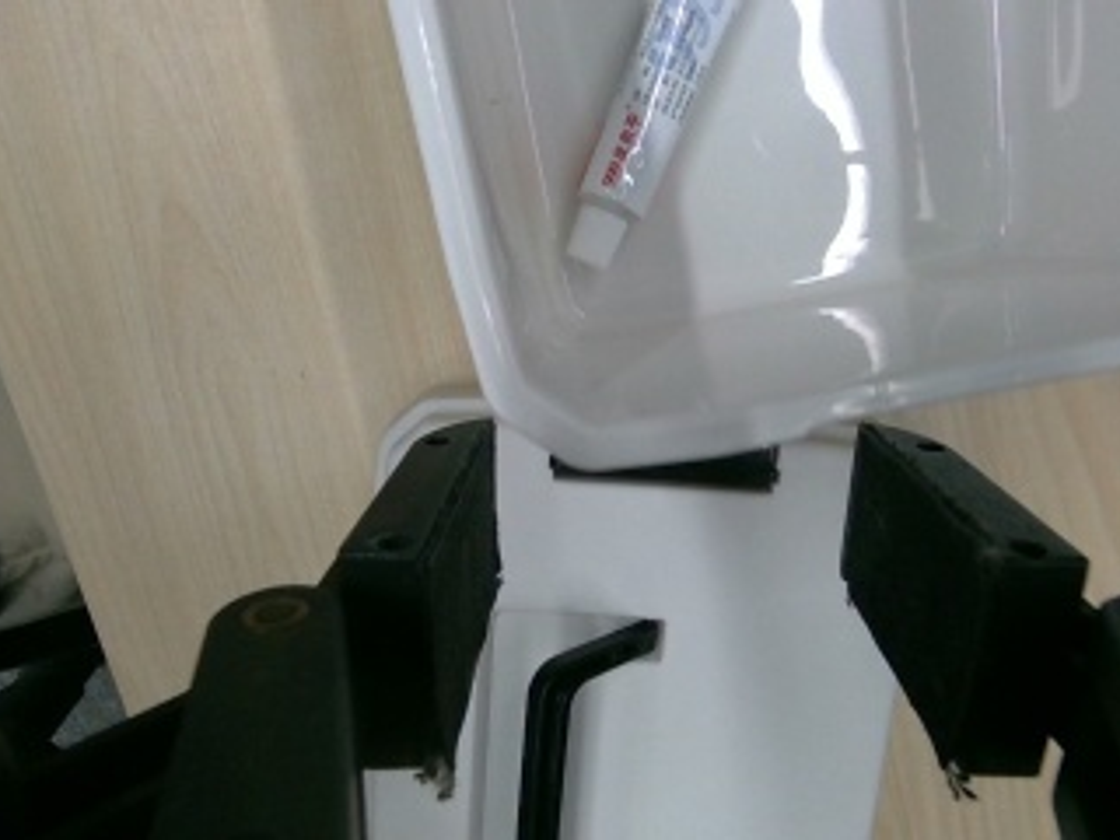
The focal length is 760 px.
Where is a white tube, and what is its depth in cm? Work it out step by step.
Pixel: (610, 204)
Edge pixels: (609, 109), (676, 139)
Apparent size = √((676 - 609)² + (139 - 109)²) = 73 px
Real size ≈ 2.1 cm
Distance from the camera = focal length × real size / apparent size = 760 × 2.1 / 73 = 21.9 cm
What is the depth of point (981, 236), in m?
0.25
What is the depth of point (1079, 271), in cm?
25.1
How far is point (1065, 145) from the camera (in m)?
0.25
